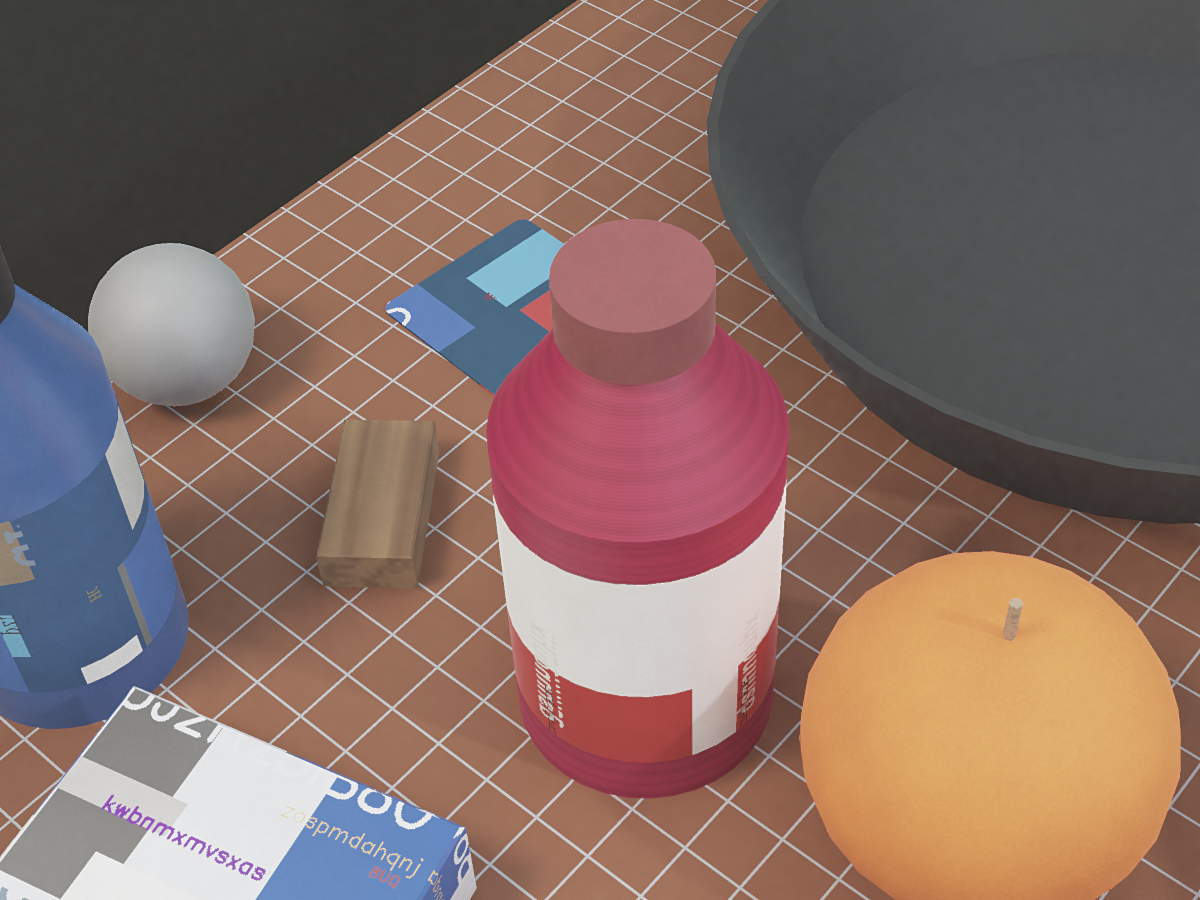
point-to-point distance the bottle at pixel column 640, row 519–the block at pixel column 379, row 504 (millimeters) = 128
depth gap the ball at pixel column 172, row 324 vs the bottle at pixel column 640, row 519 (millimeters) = 124
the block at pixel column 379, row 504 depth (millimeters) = 446
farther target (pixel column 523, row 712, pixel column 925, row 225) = pixel column 925, row 225
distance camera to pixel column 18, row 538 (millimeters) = 371
